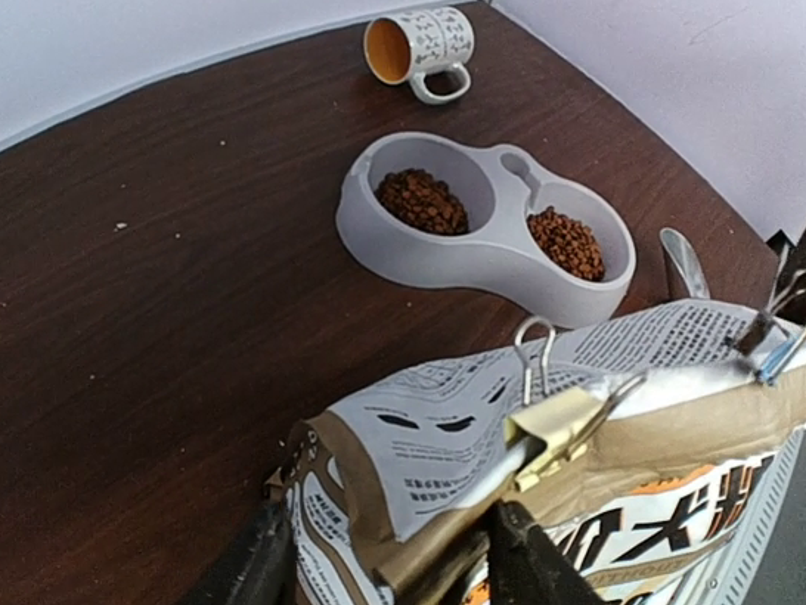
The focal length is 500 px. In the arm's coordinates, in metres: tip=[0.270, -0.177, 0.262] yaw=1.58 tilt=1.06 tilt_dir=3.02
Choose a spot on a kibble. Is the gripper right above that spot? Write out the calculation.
Kibble: pixel (569, 242)
Going straight down, the gripper lands at: (371, 536)
Offset right in the image ≈ 0.227 m
Offset up in the image ≈ 0.284 m
Image right, in the arm's axes = (cos(yaw), sin(yaw)) = (cos(1.58), sin(1.58)) = (-0.009, 1.000)
Image up, in the arm's axes = (-sin(yaw), cos(yaw)) = (-1.000, -0.009)
Move = offset right · image right + offset up · image up = 0.227 · (-0.009, 1.000) + 0.284 · (-1.000, -0.009) = (-0.286, 0.224) m
Target = tip + move = (0.270, -0.177) + (-0.286, 0.224) = (-0.016, 0.047) m
Distance to move = √((-0.286)² + 0.224²) = 0.363 m
Lined up (within 0.02 m)? 0.363 ≥ 0.02, so no
